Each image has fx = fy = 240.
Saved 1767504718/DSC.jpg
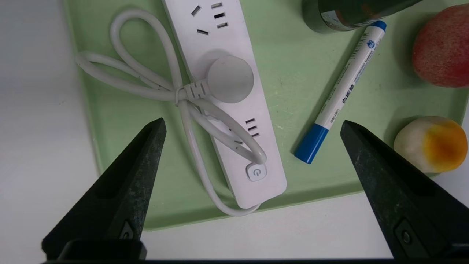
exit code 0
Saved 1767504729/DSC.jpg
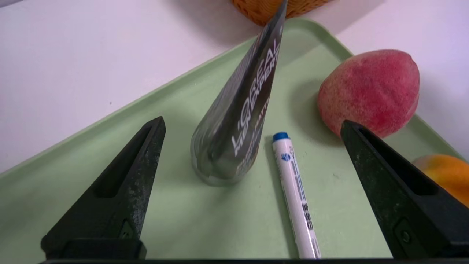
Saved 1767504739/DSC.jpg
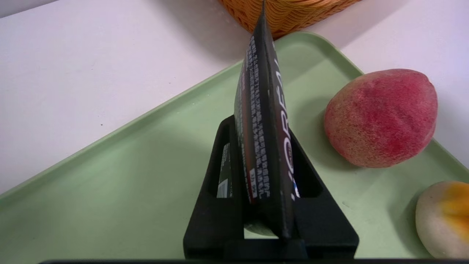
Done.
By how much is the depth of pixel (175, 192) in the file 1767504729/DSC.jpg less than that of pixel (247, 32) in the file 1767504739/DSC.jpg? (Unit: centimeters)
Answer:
6.9 cm
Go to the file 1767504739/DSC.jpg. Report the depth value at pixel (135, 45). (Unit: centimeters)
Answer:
22.9 cm
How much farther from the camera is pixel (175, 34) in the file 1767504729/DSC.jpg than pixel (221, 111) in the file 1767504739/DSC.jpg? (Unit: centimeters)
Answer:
3.6 cm
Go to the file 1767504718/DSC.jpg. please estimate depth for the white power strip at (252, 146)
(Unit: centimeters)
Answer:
16.2 cm
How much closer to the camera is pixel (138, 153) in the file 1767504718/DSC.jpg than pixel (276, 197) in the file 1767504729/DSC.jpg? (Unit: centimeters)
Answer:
9.9 cm
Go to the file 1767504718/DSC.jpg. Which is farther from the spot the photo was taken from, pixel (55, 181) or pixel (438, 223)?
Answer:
pixel (55, 181)
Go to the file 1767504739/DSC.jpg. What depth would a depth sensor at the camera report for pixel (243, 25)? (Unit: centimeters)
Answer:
25.1 cm
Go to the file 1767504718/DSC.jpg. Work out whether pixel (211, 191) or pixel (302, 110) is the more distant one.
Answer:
pixel (302, 110)
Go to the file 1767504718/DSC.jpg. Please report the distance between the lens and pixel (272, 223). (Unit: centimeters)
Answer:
26.0 cm
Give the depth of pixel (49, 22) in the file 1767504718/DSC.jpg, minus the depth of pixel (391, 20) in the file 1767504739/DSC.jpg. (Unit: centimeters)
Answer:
-13.2 cm
